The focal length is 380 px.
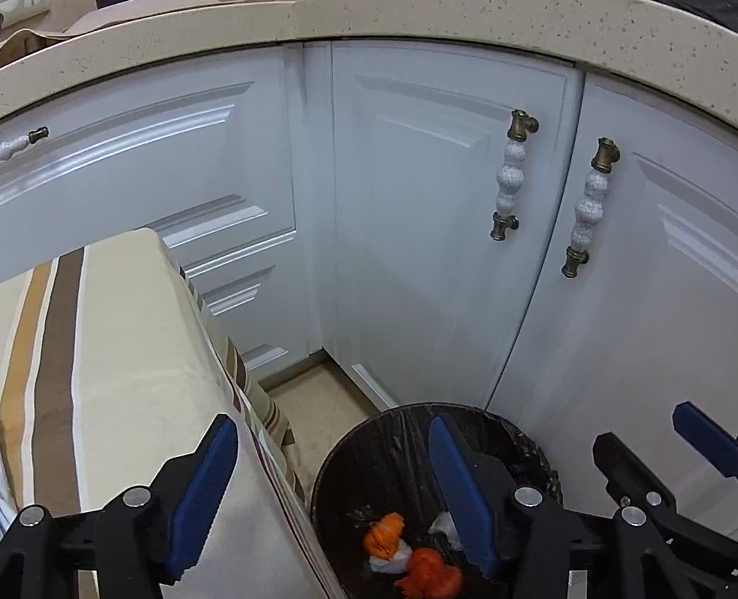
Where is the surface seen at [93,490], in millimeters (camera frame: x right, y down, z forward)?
(-121, 84, 121)

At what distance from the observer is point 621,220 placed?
24.8 centimetres

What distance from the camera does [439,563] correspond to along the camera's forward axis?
33.5 centimetres

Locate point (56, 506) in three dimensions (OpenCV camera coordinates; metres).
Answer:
(-0.140, 0.092, 0.109)

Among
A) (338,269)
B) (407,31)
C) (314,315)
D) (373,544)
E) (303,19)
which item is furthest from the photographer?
(314,315)

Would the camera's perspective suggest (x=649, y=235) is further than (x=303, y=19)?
No

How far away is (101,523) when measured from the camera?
55mm

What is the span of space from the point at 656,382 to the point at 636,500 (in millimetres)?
217

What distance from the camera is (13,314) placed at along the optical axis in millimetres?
213

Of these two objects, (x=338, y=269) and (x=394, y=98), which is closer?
(x=394, y=98)

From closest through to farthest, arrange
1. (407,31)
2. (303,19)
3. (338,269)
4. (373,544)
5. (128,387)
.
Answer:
(128,387) → (407,31) → (373,544) → (303,19) → (338,269)

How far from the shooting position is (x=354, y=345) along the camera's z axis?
716mm

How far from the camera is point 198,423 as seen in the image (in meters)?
0.158

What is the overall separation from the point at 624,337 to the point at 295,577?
1.005ft

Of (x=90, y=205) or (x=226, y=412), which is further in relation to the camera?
(x=90, y=205)

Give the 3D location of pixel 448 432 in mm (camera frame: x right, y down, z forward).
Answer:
(23, 38, 103)

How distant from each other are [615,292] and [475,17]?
0.251 m

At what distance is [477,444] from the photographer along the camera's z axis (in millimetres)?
436

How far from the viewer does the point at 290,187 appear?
584 millimetres

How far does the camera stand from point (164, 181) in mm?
443

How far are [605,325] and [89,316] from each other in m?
0.408

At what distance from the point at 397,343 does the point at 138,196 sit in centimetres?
43.3
